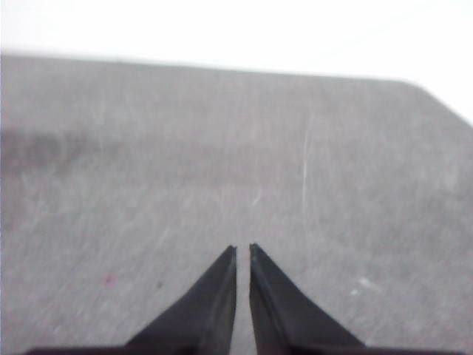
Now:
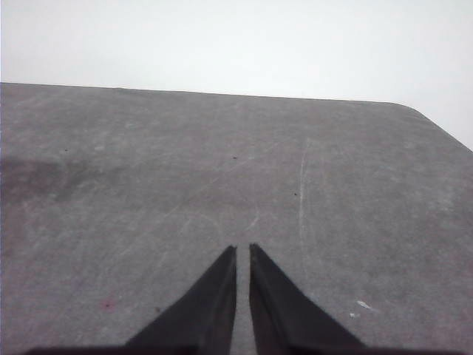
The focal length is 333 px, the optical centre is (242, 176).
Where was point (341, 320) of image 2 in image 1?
[343, 298]
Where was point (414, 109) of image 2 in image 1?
[421, 86]
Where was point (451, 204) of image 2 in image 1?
[456, 183]
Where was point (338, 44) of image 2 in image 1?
[346, 17]
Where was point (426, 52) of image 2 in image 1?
[436, 27]
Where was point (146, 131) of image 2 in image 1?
[147, 105]
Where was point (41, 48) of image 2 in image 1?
[38, 18]
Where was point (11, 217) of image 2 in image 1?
[10, 191]
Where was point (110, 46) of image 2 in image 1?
[109, 16]
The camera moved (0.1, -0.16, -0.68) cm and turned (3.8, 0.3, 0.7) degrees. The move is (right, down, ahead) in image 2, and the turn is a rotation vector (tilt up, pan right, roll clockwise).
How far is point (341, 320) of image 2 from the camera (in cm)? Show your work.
Same point in image 1: (343, 298)
Lens distortion: small
Corrected for the turn = (343, 298) rotated by (-3.8, -0.3, -0.7) degrees = (345, 322)
Parallax in x = 345 - 341 = 4 px, too small to triangulate
Depth ≈ 24.8 cm
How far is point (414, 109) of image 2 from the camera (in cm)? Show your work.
Same point in image 1: (421, 86)
Lens distortion: small
Corrected for the turn = (421, 86) rotated by (-3.8, -0.3, -0.7) degrees = (415, 107)
Parallax in y = 107 - 109 = -2 px, too small to triangulate
Depth ≈ 69.8 cm
